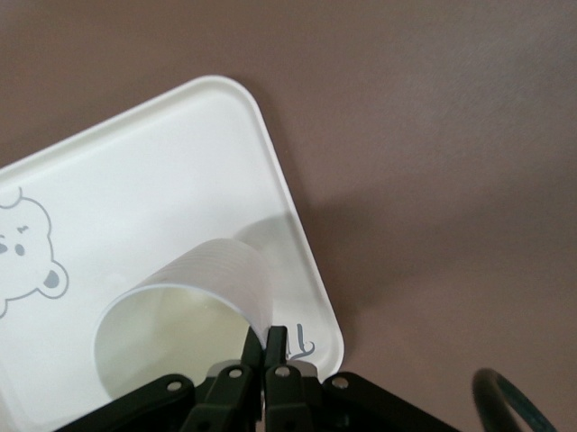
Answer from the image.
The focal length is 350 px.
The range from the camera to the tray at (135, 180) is 24.5 cm.
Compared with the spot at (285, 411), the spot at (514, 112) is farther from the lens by 11.8 cm.
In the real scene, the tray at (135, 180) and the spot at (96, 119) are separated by 5.3 cm, point to point.
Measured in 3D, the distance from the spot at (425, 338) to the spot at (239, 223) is 14.9 cm.
